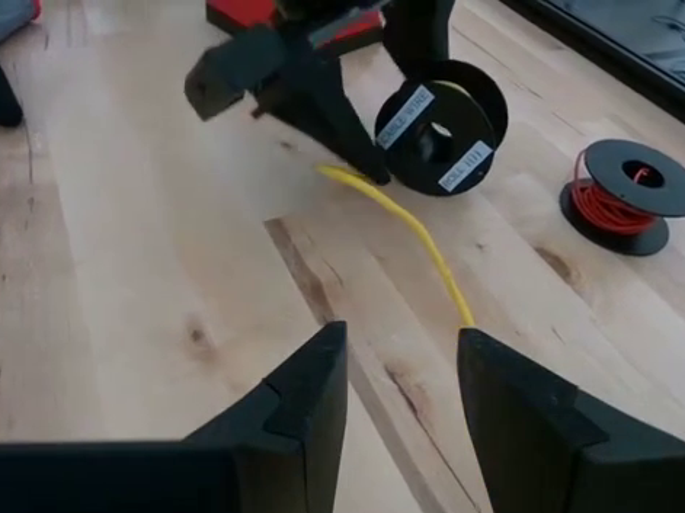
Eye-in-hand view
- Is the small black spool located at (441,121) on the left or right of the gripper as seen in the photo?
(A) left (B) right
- (B)
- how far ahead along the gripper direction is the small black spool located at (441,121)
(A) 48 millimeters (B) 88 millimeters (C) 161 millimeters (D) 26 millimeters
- (C)
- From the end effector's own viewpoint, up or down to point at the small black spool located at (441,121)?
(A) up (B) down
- (A)
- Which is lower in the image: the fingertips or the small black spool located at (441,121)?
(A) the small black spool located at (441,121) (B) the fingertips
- (B)
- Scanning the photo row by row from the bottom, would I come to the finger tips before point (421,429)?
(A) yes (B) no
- (B)
